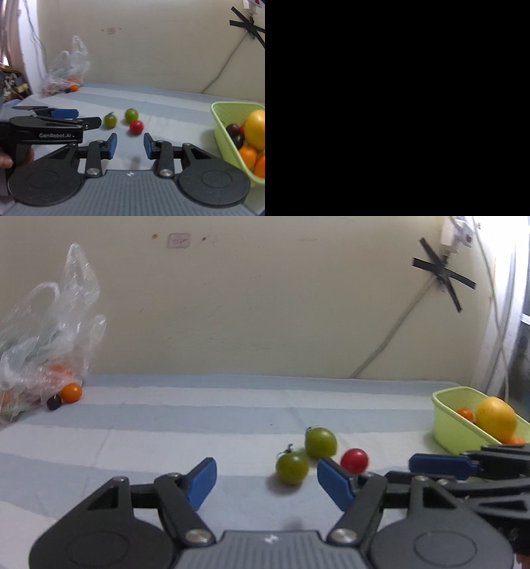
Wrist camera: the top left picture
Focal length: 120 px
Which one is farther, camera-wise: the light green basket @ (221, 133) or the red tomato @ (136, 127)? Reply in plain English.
The more distant is the red tomato.
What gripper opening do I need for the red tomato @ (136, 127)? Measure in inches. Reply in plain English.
Probably around 1.0 in.
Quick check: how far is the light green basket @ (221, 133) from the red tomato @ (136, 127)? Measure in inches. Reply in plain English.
Estimated: 5.5 in.
